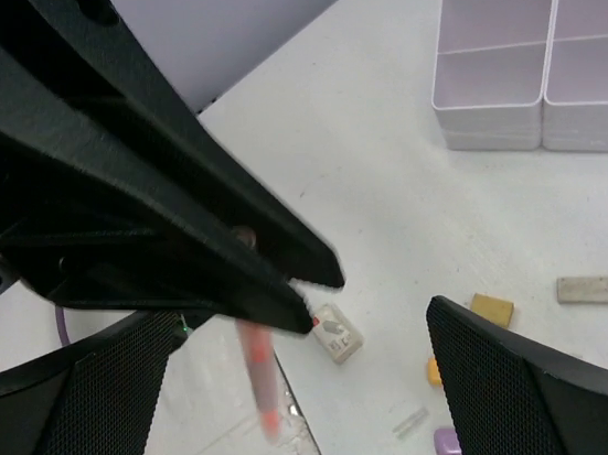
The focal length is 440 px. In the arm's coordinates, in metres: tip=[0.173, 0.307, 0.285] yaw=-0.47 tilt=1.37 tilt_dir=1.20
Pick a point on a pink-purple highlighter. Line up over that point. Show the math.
Pink-purple highlighter: at (446, 442)
Going straight down, the gripper lands at: (300, 297)
Error right in the picture ≈ -0.005 m (as if seen from straight overhead; perspective puts the point's pixel right of the landing spot)
Error up in the picture ≈ -0.037 m
Picture right, in the arm's axes = (cos(yaw), sin(yaw)) = (cos(-0.47), sin(-0.47)) = (0.892, -0.453)
Picture up, in the arm's axes = (-sin(yaw), cos(yaw)) = (0.453, 0.892)
Move = error right · picture right + error up · picture up = -0.005 · (0.892, -0.453) + (-0.037) · (0.453, 0.892) = (-0.021, -0.031) m
Target = tip + move = (0.173, 0.307) + (-0.021, -0.031) = (0.152, 0.276) m
Length of the move = √((-0.021)² + (-0.031)²) = 0.037 m
Lined up already (within 0.02 m)? 0.037 ≥ 0.02, so no
